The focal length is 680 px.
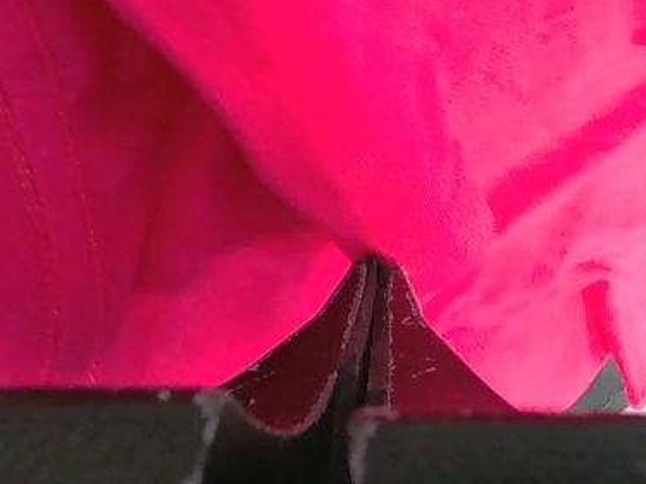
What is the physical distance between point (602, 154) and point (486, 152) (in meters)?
0.06

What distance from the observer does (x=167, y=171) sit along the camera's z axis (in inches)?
5.13

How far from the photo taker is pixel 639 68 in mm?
203

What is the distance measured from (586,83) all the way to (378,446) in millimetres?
181

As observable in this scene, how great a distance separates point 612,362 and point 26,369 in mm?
347

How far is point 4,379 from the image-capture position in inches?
5.30

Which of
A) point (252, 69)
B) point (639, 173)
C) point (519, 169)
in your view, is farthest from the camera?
point (639, 173)

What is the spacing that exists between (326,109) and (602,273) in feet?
0.63

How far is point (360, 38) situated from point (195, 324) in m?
0.07

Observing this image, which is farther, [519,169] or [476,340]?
[476,340]

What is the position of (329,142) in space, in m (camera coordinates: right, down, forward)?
(0.002, -0.019, 0.130)

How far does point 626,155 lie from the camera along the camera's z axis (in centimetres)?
23.0

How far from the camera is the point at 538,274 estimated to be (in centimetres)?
24.4

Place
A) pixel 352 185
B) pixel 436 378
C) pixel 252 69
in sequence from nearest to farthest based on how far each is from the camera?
pixel 436 378
pixel 252 69
pixel 352 185

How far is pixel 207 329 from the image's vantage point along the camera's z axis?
15.9 centimetres

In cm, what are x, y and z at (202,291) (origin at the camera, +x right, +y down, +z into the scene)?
(-2.5, 1.1, 15.1)

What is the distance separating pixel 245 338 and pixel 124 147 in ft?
0.21

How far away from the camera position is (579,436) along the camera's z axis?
1.26 inches

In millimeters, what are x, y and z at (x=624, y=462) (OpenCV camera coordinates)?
(14, 10, 31)

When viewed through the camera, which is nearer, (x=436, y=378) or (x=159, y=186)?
(x=436, y=378)

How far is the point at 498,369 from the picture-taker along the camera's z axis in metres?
0.28

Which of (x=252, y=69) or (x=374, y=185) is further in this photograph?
(x=374, y=185)

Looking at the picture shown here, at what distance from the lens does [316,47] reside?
0.395 feet
